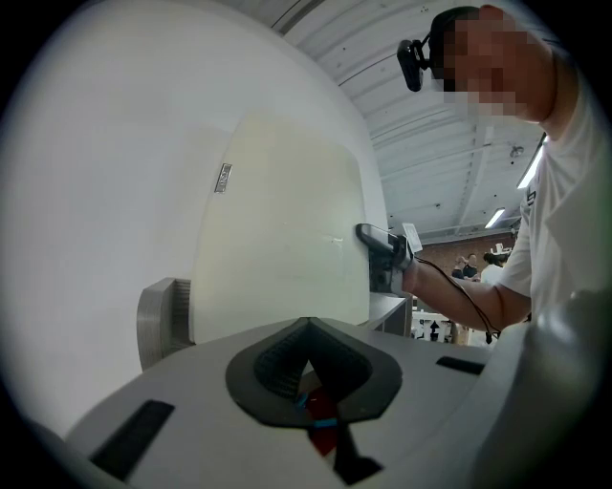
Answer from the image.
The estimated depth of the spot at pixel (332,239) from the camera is 19.9 cm.
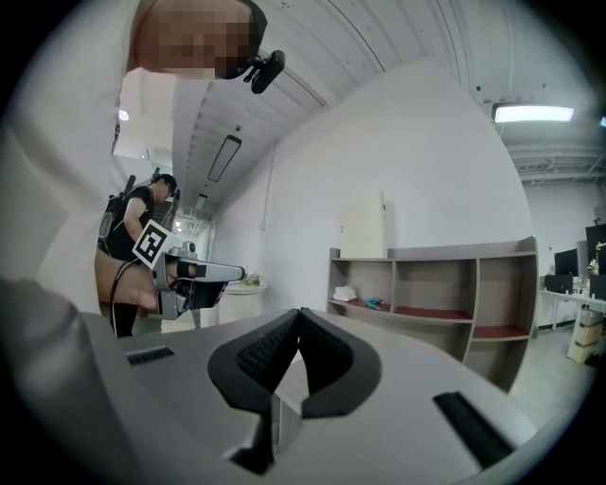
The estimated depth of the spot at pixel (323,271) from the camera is 91.9 cm.
